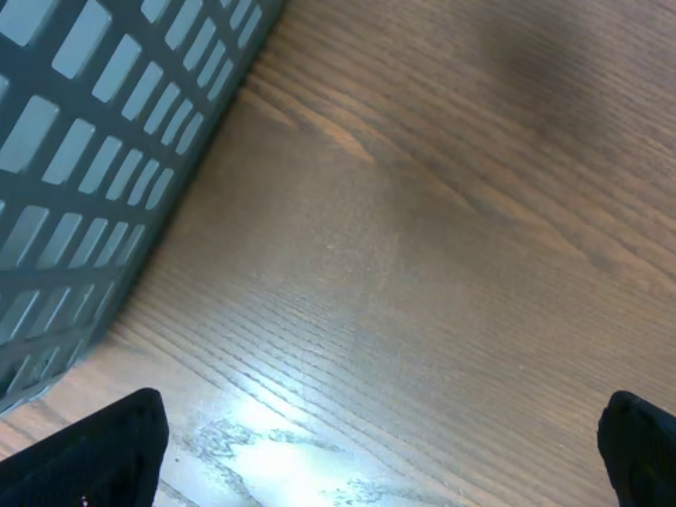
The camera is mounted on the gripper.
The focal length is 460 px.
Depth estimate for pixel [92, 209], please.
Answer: 21.3 centimeters
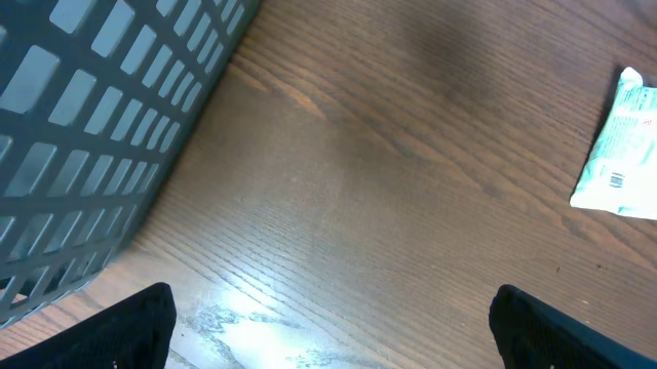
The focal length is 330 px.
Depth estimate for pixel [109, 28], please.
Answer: 14.6 centimeters
